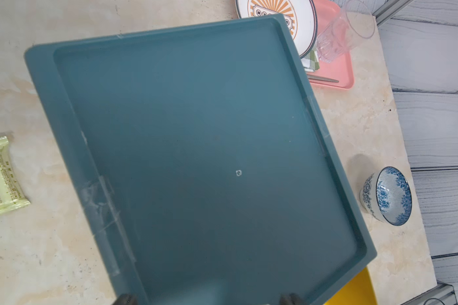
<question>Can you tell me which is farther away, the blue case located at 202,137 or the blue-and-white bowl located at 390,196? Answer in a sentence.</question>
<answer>Between the blue case located at 202,137 and the blue-and-white bowl located at 390,196, the object deeper in the scene is the blue-and-white bowl.</answer>
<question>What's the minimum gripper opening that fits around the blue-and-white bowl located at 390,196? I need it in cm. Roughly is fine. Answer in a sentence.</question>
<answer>For the blue-and-white bowl located at 390,196, the width is 12 centimeters.</answer>
